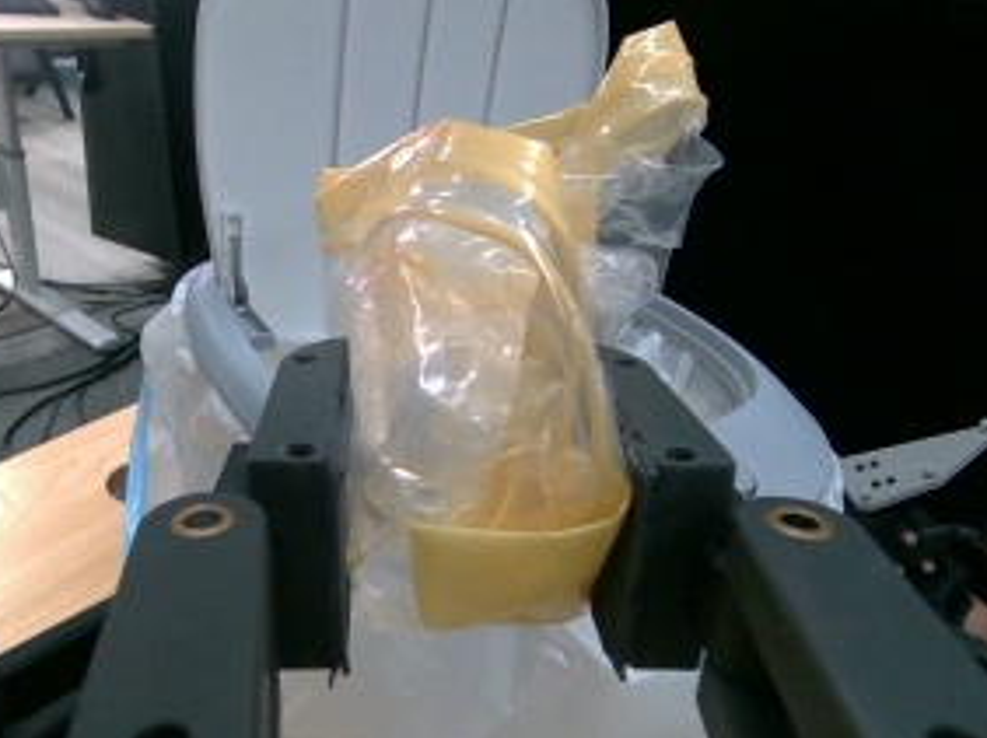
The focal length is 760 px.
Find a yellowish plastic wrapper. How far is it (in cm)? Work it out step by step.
Position in the image: (488, 470)
Opposite edges: (356, 388), (596, 361)
Apparent size = √((596 - 356)² + (388 - 361)²) = 242 px
Real size ≈ 3.0 cm
Depth = focal length × real size / apparent size = 760 × 3.0 / 242 = 9.4 cm
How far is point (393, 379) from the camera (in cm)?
9.4
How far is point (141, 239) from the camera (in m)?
1.98
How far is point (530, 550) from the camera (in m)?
0.09
